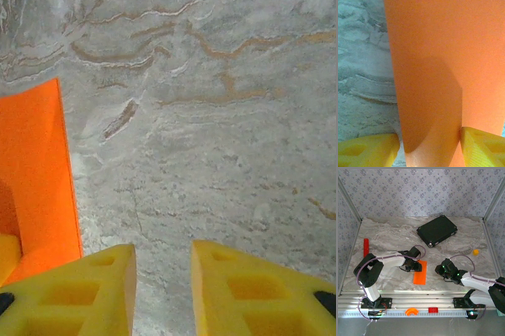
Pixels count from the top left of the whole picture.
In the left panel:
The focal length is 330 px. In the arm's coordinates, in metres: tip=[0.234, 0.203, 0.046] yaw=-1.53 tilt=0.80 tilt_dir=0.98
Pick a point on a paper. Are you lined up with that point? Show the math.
Paper: pixel (17, 158)
Spot straight below the gripper: (219, 231)
Error right in the image ≈ -0.126 m
Error up in the image ≈ 0.022 m
Image right, in the arm's axes = (cos(yaw), sin(yaw)) = (cos(-1.53), sin(-1.53)) = (0.041, -0.999)
Image up, in the arm's axes = (-sin(yaw), cos(yaw)) = (0.999, 0.041)
Move = error right × image right + error up × image up = -0.126 × (0.041, -0.999) + 0.022 × (0.999, 0.041) = (0.017, 0.127) m
New position = tip + move = (0.234, 0.203) + (0.017, 0.127) = (0.251, 0.330) m
Length of the move = √(0.017² + 0.127²) = 0.128 m
Lined up (within 0.02 m)? 0.128 ≥ 0.02, so no
